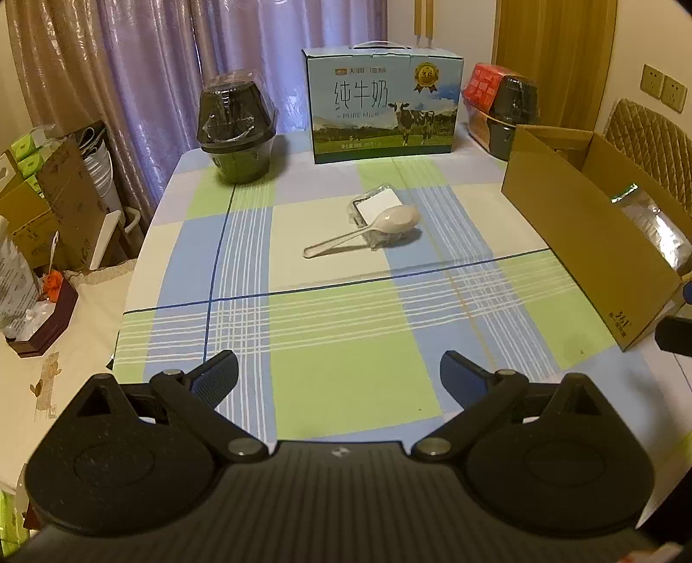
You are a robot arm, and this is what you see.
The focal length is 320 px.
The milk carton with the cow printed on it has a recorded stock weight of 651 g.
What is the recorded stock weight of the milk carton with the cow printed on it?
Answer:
The recorded stock weight of the milk carton is 651 g.
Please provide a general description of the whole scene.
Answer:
A table with a checked cloth in blue, green and cream stands in an indoor room, with a spoon, a small clear packet, a milk carton, wrapped containers and an open cardboard box on it. Shiny purple curtains hang in the background, and assorted boxes and bags lie on the floor to the left. Two black gripper jaws are visible in the foreground.
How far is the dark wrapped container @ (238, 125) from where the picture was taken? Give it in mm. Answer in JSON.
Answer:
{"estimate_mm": 430}
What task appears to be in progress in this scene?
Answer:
The open gripper appears to be positioned over the table to pick up or arrange the items there, although the exact task is not clear.
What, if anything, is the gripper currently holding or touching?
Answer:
Nothing.
